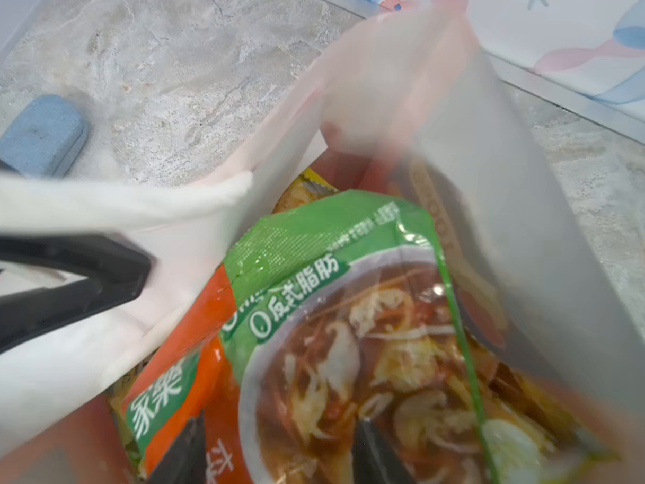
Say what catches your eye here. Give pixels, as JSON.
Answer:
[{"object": "green-and-orange crinkly plastic soup packet", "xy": [347, 358]}]

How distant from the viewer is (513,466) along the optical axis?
4.00 inches

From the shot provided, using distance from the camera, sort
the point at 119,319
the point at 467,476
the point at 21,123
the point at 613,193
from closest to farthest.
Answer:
1. the point at 467,476
2. the point at 119,319
3. the point at 21,123
4. the point at 613,193

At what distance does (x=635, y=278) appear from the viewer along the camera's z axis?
1.197 ft

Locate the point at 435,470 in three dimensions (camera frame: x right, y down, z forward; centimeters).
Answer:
(2.8, 5.4, 9.5)

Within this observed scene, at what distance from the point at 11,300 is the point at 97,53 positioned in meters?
0.409

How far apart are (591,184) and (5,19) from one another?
718 millimetres

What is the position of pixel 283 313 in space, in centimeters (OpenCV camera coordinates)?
(-1.2, 1.9, 10.3)

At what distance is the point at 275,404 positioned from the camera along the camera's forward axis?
3.92 inches

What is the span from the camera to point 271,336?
10.2cm

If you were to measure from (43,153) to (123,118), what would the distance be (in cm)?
8.7

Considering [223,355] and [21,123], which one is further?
[21,123]

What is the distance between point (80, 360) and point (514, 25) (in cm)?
46.5

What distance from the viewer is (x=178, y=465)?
0.071 m

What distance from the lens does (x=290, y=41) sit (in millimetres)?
403

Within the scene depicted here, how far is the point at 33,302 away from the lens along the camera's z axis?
9.3 centimetres

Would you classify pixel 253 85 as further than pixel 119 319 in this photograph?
Yes

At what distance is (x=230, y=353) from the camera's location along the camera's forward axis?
4.04 inches
